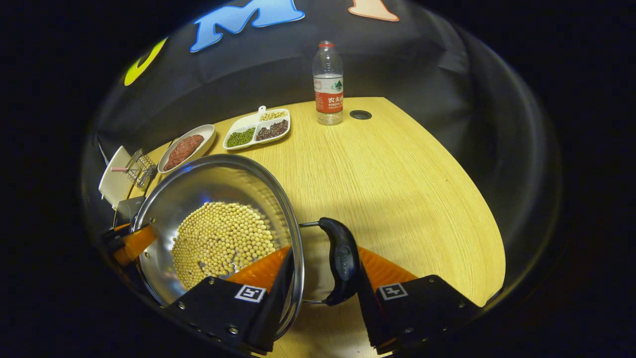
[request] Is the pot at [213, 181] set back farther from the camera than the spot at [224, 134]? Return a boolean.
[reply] false
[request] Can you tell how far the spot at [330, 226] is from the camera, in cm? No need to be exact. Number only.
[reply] 13
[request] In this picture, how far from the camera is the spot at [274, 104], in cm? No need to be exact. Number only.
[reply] 43
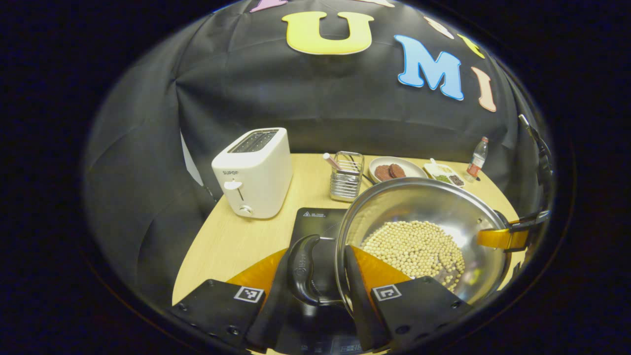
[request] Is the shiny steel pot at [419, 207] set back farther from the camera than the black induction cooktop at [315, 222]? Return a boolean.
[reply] false
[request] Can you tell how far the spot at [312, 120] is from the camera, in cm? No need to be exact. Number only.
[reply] 56
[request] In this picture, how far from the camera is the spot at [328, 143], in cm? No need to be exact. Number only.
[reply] 63
